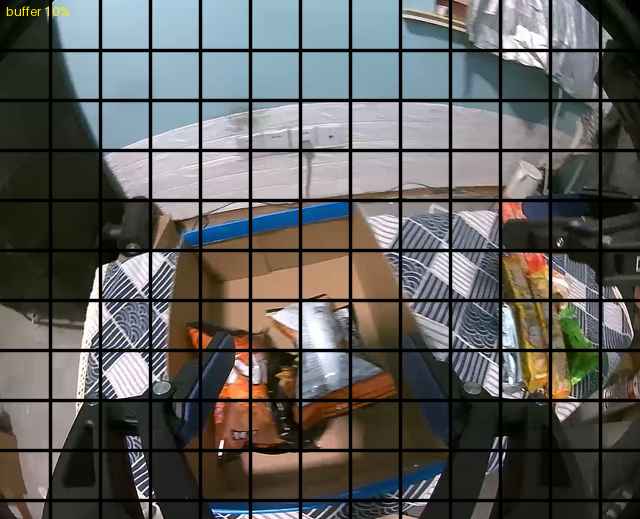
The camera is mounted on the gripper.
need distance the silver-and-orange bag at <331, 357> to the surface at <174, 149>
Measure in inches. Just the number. 32.2
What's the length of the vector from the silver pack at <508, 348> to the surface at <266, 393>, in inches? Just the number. 12.1
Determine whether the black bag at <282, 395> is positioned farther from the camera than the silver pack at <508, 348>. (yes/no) no
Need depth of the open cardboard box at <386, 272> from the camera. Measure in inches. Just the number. 10.2
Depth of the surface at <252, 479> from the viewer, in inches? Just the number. 8.0
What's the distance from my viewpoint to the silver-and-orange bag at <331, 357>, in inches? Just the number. 8.1
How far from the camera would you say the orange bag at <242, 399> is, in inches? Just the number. 8.0
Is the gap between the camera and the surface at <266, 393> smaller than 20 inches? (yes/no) yes
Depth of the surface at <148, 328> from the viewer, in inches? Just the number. 13.0
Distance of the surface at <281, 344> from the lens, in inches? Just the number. 12.4
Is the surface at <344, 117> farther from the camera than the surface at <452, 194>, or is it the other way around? surface at <452, 194>
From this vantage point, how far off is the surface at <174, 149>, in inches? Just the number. 27.3
